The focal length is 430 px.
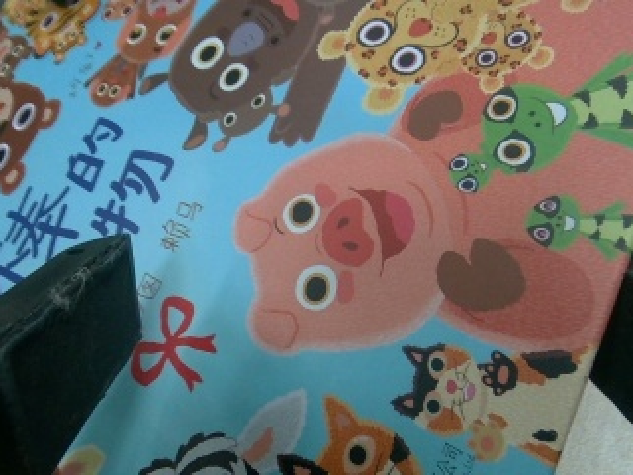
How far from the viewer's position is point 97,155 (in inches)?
6.09

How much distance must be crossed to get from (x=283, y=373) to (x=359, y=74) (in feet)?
0.24

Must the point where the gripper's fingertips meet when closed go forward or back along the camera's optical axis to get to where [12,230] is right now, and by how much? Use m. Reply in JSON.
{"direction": "forward", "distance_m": 0.047}

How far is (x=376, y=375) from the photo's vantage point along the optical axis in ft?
0.27

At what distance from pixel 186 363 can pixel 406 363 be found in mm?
50

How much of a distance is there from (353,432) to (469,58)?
0.271 ft

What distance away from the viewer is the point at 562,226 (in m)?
0.08

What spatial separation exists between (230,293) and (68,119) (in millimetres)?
121

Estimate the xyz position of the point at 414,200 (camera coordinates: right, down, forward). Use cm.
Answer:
(2.0, -0.8, 9.0)

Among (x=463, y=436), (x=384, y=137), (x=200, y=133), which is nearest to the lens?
(x=463, y=436)

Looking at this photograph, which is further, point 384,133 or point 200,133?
point 200,133

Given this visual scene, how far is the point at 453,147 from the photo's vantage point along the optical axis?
9.1 centimetres

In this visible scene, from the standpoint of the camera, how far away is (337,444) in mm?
81

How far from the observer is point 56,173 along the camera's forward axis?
162mm

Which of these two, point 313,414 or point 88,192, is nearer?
point 313,414

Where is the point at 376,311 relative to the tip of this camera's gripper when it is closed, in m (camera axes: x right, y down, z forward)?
(0.005, 0.007, -0.027)

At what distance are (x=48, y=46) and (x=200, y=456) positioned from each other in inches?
7.50

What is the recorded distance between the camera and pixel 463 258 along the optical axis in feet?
0.27

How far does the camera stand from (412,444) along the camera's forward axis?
0.08 metres

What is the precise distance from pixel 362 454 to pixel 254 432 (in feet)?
0.07

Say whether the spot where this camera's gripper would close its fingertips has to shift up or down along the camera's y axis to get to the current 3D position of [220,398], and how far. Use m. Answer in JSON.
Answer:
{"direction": "down", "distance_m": 0.027}

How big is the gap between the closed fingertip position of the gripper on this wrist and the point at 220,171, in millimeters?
43

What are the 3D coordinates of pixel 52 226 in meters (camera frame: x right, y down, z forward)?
(-0.094, -0.004, 0.149)

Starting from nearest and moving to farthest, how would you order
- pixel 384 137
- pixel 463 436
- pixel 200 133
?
pixel 463 436 → pixel 384 137 → pixel 200 133

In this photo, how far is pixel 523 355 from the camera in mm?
74

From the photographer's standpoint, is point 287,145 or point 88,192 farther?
point 88,192

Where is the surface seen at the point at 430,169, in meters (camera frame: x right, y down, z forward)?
(0.024, -0.014, 0.091)
